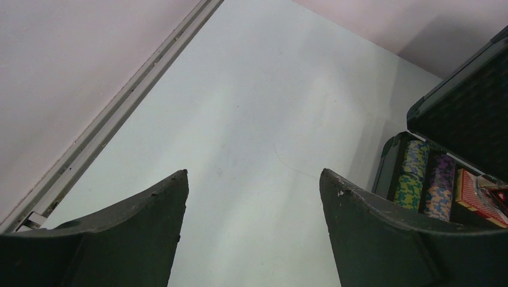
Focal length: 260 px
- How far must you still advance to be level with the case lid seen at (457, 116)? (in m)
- 0.216 meters.
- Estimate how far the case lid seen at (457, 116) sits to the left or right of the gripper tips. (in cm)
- Right 32.7 centimeters.
